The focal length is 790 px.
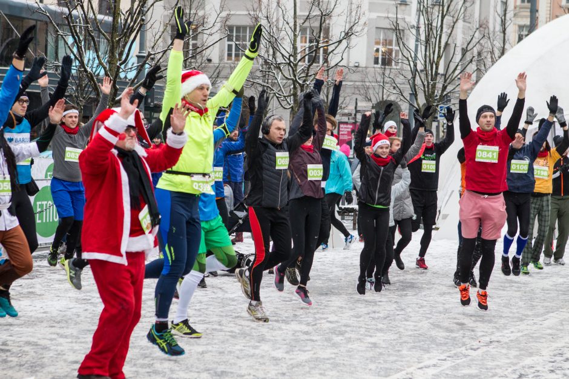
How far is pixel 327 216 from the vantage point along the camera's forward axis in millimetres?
10828

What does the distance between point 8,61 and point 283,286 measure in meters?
23.2

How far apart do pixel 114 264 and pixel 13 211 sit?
2312 mm

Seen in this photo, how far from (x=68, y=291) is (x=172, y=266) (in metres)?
3.12

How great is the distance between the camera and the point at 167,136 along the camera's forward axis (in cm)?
538

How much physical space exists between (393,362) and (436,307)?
265 cm

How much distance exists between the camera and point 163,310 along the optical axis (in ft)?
19.5

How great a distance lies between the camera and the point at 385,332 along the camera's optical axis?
23.0 ft

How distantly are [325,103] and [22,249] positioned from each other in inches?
1103

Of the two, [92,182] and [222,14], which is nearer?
[92,182]

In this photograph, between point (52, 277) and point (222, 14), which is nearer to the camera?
point (52, 277)

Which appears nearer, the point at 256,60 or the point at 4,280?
the point at 4,280

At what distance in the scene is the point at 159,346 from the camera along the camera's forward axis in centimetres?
588

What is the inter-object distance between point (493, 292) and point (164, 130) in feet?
16.4

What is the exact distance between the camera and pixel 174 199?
6102mm

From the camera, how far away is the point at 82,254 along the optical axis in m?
4.70

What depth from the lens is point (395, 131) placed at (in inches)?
448

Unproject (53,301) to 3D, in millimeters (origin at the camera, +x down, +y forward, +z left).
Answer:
(1134, 8031, 2339)

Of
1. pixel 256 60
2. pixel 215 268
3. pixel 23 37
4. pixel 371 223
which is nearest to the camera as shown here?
pixel 23 37

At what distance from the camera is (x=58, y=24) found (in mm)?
24391

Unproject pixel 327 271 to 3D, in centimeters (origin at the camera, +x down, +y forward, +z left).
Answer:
(115, 1115, -60)

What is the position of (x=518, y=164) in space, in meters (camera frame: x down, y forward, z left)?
(-0.34, 10.77, -3.18)

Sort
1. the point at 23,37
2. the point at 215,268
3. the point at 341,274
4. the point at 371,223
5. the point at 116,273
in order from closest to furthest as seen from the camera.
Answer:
the point at 116,273 → the point at 23,37 → the point at 215,268 → the point at 371,223 → the point at 341,274
